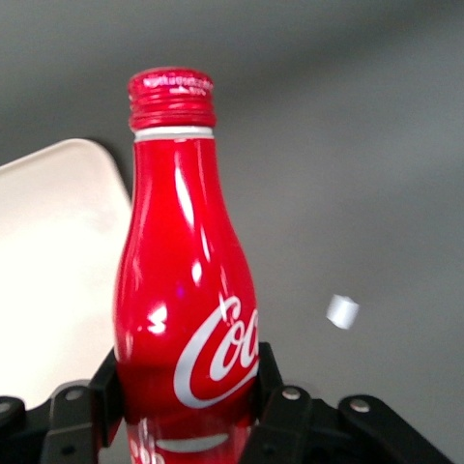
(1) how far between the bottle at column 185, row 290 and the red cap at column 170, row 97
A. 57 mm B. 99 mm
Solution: A.
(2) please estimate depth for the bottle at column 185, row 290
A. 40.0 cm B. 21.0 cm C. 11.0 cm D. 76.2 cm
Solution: C.
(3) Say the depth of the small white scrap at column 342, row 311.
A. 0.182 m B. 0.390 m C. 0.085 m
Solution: B.
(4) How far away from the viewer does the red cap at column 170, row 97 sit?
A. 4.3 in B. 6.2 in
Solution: A.
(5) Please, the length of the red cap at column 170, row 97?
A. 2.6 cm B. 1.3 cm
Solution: A.
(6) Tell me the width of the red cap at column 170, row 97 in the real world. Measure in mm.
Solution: 17 mm
